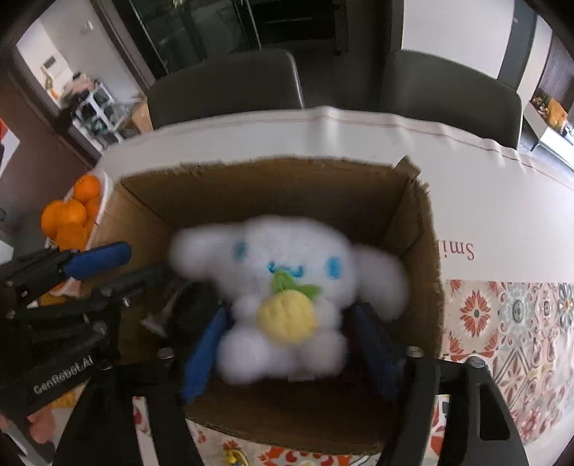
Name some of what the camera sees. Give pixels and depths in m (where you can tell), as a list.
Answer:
- open cardboard box (285, 192): 0.154 m
- patterned cloth (507, 324)
- yellow fruit (285, 288)

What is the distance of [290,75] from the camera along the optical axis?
34.0 centimetres

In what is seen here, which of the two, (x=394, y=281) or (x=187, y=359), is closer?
(x=187, y=359)

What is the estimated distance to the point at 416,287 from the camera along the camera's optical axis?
107 mm

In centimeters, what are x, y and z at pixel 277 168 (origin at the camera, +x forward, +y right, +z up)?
(13.4, -0.6, 3.9)

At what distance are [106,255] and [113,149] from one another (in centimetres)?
58.2

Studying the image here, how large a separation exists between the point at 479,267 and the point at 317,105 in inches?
60.68

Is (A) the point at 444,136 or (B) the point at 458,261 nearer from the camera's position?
(B) the point at 458,261

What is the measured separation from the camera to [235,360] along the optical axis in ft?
0.287

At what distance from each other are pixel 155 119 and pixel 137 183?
418 mm

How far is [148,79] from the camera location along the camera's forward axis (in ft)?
3.441

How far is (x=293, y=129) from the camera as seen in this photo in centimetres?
36.1

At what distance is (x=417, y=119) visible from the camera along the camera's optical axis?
1.176 ft

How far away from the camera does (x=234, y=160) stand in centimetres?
35.2

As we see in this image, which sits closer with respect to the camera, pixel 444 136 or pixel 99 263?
pixel 99 263

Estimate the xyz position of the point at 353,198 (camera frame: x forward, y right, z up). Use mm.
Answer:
(147, 44, 24)

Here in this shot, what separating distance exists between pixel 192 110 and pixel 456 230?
539 millimetres

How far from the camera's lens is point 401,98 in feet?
1.128
